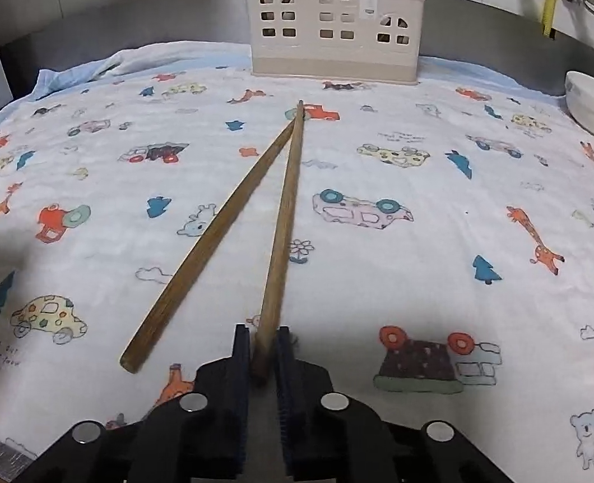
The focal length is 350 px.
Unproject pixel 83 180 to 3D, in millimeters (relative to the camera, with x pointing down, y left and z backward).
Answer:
(-46, 154, -213)

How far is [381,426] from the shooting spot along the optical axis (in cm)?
7.0

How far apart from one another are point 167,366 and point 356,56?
34.8cm

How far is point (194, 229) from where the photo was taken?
17.6 centimetres

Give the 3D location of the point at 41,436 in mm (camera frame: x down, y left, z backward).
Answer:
(77, 97, -91)

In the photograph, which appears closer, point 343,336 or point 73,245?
point 343,336

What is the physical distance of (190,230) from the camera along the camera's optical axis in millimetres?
175

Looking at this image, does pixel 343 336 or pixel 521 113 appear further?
pixel 521 113

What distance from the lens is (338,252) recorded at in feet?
0.543

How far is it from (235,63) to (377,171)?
0.955 ft

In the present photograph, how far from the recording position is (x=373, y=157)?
0.228 metres

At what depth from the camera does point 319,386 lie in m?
0.089

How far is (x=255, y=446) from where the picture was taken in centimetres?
10.0

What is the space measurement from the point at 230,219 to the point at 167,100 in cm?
20.9

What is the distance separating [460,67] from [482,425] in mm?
481

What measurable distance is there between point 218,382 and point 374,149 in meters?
0.196

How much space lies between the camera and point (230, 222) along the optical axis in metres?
0.179

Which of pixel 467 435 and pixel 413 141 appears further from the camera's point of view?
pixel 413 141

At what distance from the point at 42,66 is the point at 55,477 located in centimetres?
63.8

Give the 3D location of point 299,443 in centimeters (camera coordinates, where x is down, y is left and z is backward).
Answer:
(4.5, -0.2, -6.8)

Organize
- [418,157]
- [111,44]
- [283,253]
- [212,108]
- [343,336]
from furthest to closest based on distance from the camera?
[111,44]
[212,108]
[418,157]
[283,253]
[343,336]

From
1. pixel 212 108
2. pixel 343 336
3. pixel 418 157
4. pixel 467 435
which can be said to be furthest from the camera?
pixel 212 108

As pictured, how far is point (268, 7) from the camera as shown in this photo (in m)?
0.302
